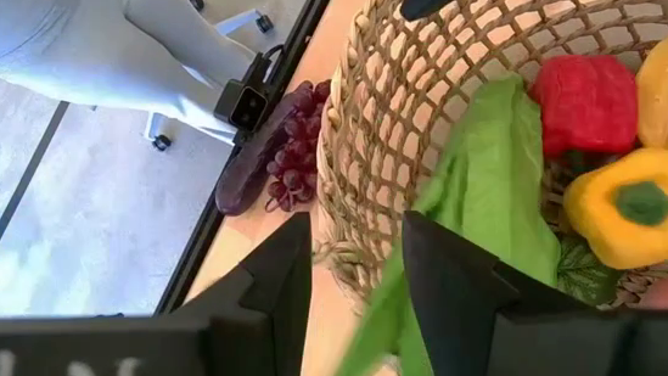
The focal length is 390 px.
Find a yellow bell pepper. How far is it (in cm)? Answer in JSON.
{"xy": [639, 206], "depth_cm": 24.0}
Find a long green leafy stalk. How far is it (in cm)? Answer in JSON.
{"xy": [488, 185], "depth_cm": 20.6}
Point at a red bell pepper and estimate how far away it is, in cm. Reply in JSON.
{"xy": [588, 104], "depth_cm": 26.5}
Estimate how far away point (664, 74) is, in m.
0.254
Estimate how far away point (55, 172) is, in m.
1.704
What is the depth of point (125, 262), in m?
1.435
